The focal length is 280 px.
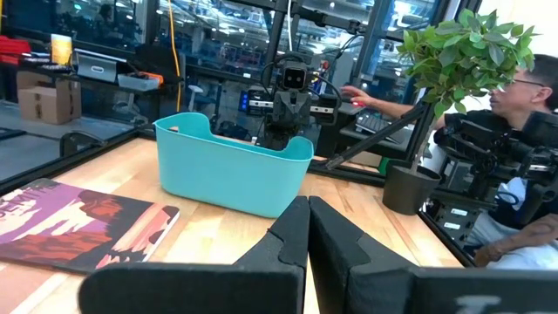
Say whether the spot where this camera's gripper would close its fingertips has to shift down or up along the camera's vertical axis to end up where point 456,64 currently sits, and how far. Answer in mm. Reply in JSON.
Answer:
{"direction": "up", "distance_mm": 195}

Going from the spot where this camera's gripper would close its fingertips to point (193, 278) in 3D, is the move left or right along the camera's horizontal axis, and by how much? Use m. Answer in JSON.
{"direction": "left", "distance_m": 0.021}

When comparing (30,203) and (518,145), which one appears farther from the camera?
(518,145)

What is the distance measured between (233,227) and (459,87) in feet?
1.594

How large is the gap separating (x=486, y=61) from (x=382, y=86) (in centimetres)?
321.7

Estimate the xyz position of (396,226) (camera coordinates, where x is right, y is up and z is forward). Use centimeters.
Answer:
(23.4, -13.5, 57.5)

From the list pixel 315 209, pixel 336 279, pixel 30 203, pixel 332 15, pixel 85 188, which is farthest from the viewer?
pixel 332 15

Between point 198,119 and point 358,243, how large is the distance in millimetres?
566

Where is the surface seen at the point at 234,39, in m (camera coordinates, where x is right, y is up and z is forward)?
(-0.547, 1.413, 3.300)

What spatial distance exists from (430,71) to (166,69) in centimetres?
220.0

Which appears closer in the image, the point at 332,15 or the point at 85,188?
the point at 85,188

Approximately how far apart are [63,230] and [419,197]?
0.615m

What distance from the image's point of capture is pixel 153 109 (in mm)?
2079

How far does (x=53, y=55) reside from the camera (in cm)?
186.0

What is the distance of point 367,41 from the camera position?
3.654 feet

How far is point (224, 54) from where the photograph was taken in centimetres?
333.7

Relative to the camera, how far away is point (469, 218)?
781mm

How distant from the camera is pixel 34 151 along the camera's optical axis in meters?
2.301

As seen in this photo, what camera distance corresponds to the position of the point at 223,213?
47.4cm

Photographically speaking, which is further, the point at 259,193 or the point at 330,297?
the point at 259,193

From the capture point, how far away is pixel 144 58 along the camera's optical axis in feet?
8.073

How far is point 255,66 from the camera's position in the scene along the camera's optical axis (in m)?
3.379

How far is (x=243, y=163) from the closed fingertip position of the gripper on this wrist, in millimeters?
334

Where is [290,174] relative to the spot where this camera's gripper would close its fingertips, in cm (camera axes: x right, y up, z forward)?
(0.4, -0.4, 33.6)

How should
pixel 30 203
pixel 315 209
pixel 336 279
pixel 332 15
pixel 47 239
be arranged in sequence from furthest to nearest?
1. pixel 332 15
2. pixel 30 203
3. pixel 47 239
4. pixel 315 209
5. pixel 336 279

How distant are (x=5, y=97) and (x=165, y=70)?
2417 millimetres

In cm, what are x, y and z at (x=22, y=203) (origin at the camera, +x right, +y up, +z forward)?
(-34.3, -5.8, 36.9)
